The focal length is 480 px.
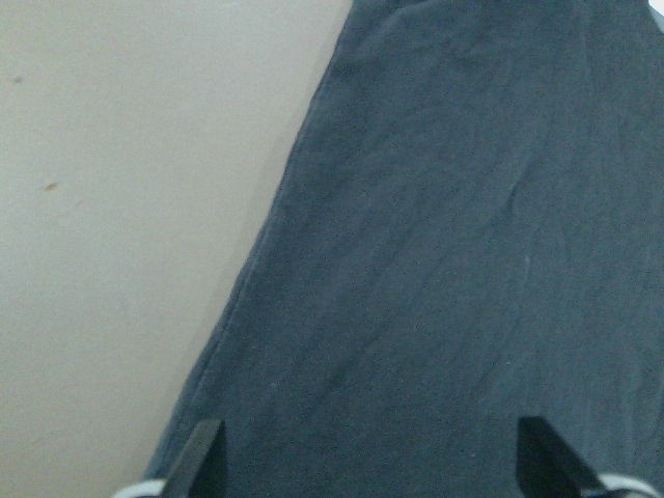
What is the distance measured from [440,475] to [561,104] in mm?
255

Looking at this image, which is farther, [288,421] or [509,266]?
[509,266]

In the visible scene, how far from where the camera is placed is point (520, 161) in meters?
0.304

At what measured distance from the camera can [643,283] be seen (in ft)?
1.039

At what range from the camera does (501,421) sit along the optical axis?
253 mm

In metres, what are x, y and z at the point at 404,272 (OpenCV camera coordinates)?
(0.038, 0.011, 0.255)

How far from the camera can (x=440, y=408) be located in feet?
0.794

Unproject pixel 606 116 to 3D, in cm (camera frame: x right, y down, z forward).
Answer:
(19.8, -9.8, 34.7)

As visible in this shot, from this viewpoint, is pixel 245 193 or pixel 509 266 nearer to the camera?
pixel 245 193

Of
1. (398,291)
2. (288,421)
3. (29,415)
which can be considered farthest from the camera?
(398,291)

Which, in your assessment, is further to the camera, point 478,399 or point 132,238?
point 478,399

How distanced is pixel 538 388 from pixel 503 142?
0.149 metres

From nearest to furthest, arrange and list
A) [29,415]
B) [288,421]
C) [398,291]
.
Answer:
1. [29,415]
2. [288,421]
3. [398,291]

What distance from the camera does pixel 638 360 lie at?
298 millimetres

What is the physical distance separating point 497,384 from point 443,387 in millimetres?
34

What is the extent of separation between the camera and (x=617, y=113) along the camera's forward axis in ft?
1.158

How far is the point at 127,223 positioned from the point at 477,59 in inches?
9.48

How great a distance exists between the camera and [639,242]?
32.6cm

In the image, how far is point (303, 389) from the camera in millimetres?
220

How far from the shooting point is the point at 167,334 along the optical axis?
0.209 meters

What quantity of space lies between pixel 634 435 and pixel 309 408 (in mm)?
202

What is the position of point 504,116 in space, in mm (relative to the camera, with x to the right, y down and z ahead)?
(111, -87, 311)

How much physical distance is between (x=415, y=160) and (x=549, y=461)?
7.50 inches
